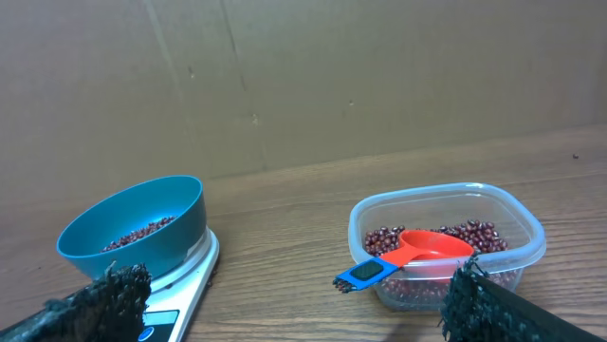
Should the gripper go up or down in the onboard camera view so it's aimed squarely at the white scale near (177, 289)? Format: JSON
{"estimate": "down"}
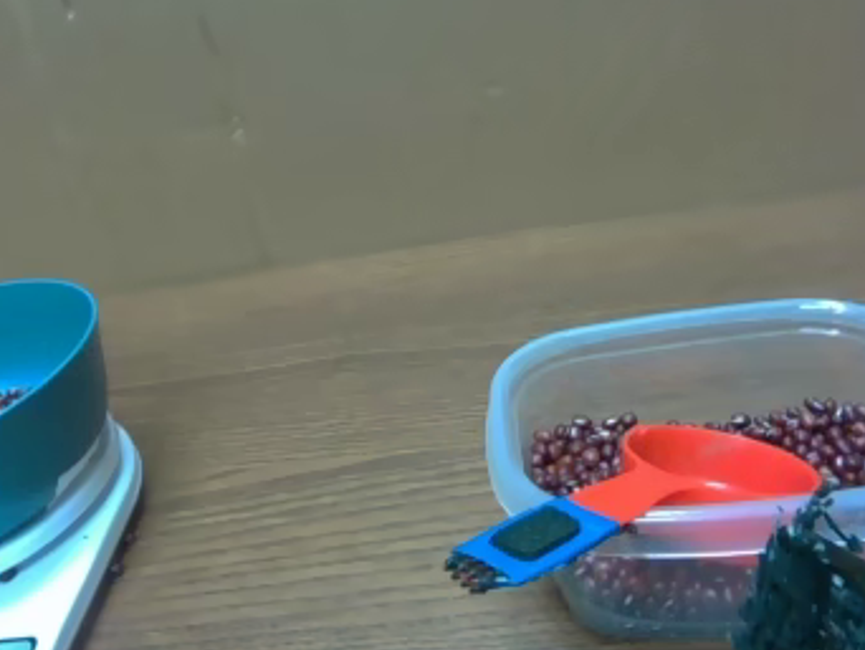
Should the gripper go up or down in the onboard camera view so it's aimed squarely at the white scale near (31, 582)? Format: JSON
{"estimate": "down"}
